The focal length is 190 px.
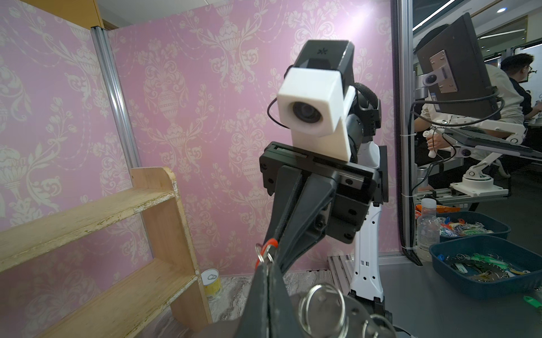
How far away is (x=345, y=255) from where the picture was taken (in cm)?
76.2

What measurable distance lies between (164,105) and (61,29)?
12.77 inches

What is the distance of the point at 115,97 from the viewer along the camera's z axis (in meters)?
0.703

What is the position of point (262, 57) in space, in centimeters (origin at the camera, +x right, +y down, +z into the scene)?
(-2.0, -34.6, 65.0)

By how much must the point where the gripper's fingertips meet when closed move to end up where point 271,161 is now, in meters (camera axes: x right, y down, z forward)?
(0.003, -0.055, 0.076)

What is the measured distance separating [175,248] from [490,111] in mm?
798

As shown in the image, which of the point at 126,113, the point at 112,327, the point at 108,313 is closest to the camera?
the point at 112,327

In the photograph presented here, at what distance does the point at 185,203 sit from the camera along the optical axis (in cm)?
79.7

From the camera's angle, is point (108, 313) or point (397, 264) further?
point (397, 264)

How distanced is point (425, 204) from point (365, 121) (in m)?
0.613

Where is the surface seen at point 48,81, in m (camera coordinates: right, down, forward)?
(-0.617, -0.222, 0.531)

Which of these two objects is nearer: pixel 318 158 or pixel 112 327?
pixel 318 158

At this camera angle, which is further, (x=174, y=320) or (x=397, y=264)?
(x=397, y=264)

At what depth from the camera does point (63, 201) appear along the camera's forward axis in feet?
1.763

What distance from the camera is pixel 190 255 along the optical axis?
18.49 inches

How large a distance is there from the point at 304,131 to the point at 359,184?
0.220ft

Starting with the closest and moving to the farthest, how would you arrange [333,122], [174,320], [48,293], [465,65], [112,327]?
[333,122] → [112,327] → [465,65] → [48,293] → [174,320]

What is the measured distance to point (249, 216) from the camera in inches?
30.63

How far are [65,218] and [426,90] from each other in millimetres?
959

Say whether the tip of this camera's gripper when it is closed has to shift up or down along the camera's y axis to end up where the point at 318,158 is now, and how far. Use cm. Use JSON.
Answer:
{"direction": "up", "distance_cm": 5.7}

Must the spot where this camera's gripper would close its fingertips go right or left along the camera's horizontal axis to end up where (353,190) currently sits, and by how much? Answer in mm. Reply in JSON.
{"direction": "right", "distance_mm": 72}

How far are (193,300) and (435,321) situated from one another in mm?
635

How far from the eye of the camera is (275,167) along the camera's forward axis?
0.173 meters

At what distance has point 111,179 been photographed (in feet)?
2.239

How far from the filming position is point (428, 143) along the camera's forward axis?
74.5 centimetres

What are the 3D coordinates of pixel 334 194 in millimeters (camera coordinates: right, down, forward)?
(53, 21, 152)

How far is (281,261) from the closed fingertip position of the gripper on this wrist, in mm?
34
